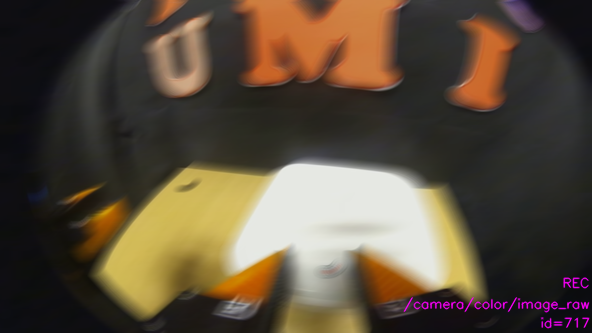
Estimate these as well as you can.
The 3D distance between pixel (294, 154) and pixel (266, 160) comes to 0.114 meters.
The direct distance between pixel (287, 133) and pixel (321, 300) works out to 0.469 meters.
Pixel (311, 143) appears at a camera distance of 0.526 meters.
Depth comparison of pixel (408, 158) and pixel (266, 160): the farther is pixel (266, 160).
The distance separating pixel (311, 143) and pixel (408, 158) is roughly 0.285 meters.
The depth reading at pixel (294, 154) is 0.573 meters.
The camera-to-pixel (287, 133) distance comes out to 0.524 meters.
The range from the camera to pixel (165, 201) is 0.632 meters.
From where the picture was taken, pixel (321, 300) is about 0.111 meters away.
